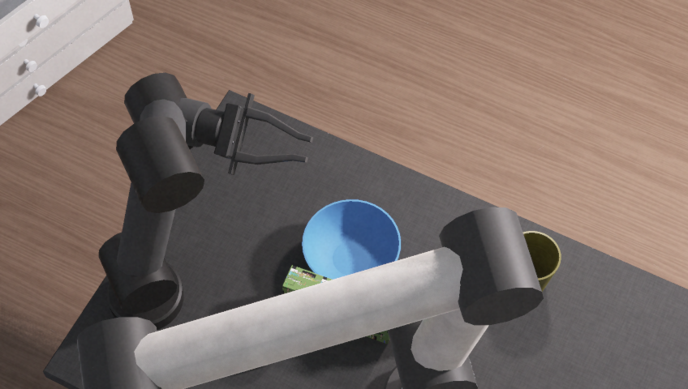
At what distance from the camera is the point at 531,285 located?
5.520 ft

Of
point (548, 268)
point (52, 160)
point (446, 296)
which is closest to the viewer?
point (446, 296)

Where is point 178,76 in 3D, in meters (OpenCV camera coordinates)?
(-0.404, -0.287, 3.237)

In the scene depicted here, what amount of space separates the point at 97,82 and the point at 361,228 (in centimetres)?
117.7

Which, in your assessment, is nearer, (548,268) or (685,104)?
(548,268)

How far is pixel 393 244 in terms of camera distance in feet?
7.393

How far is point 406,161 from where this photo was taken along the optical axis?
10.219 ft

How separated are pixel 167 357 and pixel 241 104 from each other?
31.03 inches

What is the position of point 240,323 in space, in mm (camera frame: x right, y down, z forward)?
(-136, 170, 1743)

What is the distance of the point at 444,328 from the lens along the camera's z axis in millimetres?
1832

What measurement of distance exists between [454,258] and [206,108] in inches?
23.31

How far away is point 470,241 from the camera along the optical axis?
5.603 ft

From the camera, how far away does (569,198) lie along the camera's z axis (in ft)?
10.048

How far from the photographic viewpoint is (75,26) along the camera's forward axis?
123.43 inches

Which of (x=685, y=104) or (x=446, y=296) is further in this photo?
(x=685, y=104)

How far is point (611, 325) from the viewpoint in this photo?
221.7cm

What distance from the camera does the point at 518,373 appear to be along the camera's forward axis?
2.178 metres

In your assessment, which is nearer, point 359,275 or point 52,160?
point 359,275

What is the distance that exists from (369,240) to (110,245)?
0.447 meters

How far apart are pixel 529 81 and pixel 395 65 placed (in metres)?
0.327

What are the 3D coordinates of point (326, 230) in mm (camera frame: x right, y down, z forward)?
(-30, 62, 2284)

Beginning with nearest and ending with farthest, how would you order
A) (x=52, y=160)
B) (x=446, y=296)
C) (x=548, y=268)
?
(x=446, y=296) < (x=548, y=268) < (x=52, y=160)

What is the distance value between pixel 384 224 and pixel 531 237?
0.830ft
